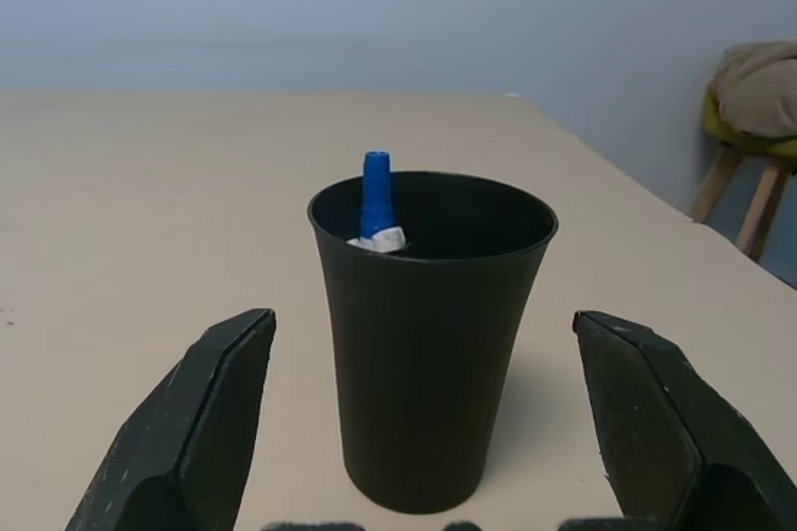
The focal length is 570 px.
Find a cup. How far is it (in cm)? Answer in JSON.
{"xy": [425, 317], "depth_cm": 16.2}
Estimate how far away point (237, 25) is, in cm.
128.1
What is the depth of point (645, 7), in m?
1.308
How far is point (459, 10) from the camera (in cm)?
129.2
